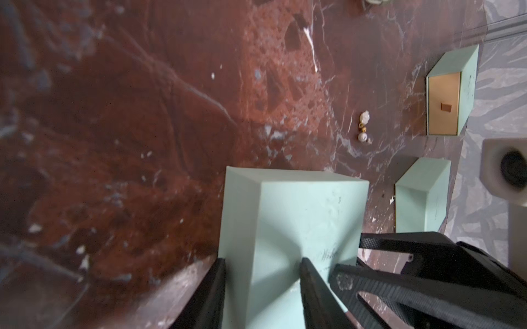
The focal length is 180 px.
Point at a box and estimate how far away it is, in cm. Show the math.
Position in the image: (451, 79)
Opposite edges: (446, 135), (453, 50)
Span in the image = sqrt((453 - 446)^2 + (135 - 50)^2) = 85 px
Real span: about 12.2 cm
Depth = focal length * real span / span in the image = 180 * 12.2 / 85 = 25.8 cm
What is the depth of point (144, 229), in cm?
8.4
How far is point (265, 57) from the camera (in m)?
0.108
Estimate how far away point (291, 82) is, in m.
0.122
